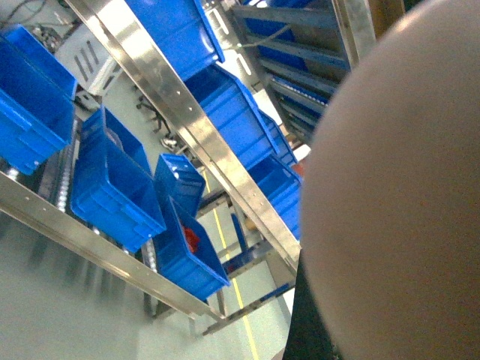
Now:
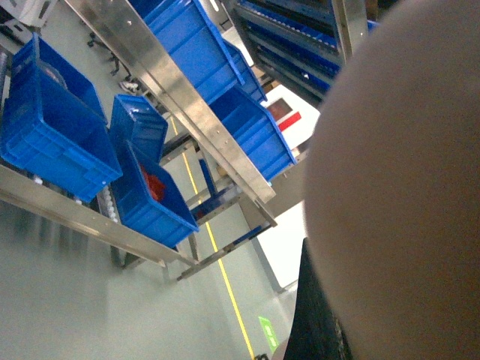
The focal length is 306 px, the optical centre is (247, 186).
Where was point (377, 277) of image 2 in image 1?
on the gripper
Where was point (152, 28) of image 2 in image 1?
[204, 109]
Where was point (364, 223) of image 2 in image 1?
on the gripper
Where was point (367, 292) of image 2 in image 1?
on the gripper
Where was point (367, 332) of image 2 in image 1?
on the gripper
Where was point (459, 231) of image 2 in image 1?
on the gripper
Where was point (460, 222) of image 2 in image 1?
on the gripper
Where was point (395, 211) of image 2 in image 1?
on the gripper
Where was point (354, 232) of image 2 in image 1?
on the gripper
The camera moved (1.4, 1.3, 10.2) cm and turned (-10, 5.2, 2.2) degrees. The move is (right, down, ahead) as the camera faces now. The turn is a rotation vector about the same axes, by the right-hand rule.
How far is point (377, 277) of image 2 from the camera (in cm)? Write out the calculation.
Same point in image 1: it moves with the camera, so can't triangulate
Depth by eye ≈ 5.5 cm
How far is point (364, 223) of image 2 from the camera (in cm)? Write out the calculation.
Same point in image 1: it moves with the camera, so can't triangulate
Depth by eye ≈ 5.7 cm
